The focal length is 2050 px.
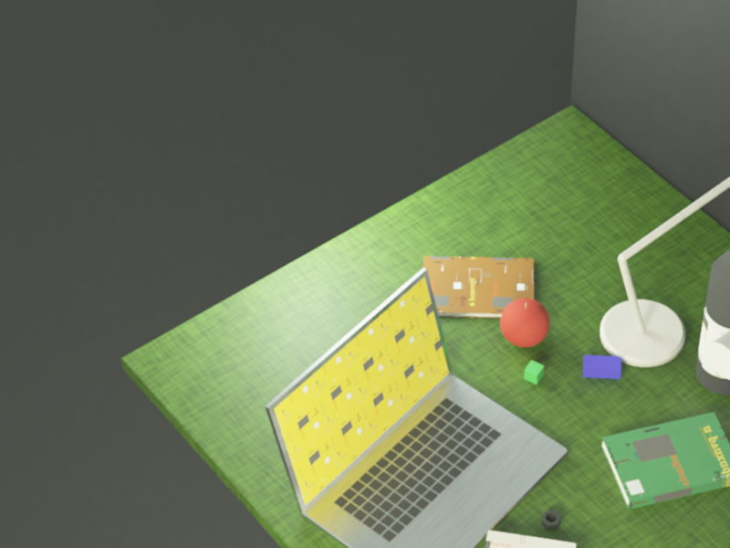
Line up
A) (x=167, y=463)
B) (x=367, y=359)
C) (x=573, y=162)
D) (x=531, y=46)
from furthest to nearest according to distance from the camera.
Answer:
(x=531, y=46) > (x=167, y=463) > (x=573, y=162) > (x=367, y=359)

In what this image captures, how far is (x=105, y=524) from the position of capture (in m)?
4.132

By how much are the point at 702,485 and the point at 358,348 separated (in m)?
0.555

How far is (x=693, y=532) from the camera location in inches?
119.13

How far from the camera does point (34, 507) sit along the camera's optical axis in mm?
4165

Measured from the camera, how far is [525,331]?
322.6cm

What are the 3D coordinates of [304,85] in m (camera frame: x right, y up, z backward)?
(-0.148, 0.461, -5.002)

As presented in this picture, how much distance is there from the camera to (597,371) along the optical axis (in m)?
3.218

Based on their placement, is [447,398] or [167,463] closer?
[447,398]

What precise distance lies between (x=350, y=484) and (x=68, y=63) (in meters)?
2.276

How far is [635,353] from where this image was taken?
323.9 centimetres

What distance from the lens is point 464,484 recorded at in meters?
3.081

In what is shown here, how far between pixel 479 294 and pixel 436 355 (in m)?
0.201

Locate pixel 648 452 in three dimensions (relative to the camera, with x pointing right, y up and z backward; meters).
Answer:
(0.430, -0.271, -3.103)

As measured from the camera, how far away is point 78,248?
4.650 meters

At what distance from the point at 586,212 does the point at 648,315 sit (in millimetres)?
264

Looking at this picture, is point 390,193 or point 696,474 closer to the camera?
point 696,474
